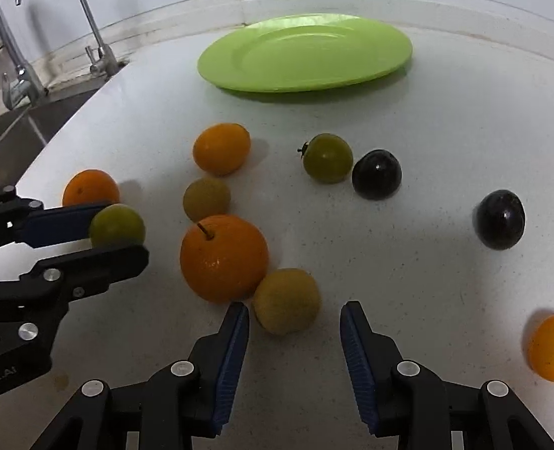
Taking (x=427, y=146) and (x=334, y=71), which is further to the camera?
(x=334, y=71)

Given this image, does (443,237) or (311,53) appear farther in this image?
(311,53)

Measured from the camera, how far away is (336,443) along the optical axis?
0.323 feet

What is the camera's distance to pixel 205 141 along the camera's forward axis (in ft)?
0.591

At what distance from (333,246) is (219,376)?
0.095 meters

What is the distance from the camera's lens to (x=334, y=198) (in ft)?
0.562

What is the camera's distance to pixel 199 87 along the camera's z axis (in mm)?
285

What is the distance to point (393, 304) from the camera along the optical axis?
0.425ft

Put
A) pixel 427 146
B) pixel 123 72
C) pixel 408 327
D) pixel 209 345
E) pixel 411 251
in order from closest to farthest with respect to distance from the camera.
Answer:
1. pixel 209 345
2. pixel 408 327
3. pixel 411 251
4. pixel 427 146
5. pixel 123 72

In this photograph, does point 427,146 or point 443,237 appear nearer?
point 443,237

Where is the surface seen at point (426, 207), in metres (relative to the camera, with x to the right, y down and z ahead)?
(0.083, -0.010, 0.157)

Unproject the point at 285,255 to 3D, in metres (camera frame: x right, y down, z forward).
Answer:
(0.004, 0.015, 0.155)

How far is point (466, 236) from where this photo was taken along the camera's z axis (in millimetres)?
143

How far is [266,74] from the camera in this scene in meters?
0.267

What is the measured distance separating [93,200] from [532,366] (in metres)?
0.254

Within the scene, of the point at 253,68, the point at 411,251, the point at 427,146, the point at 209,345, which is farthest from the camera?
the point at 253,68

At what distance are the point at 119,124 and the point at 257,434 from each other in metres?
0.293

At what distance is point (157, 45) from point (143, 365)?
49.4cm

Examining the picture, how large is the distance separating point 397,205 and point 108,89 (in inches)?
15.54

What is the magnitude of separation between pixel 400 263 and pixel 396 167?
0.050m

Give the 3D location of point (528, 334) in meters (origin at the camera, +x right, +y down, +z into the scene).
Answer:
(0.118, 0.052, 0.104)

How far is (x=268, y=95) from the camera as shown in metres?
0.251

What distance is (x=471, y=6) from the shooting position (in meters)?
0.278
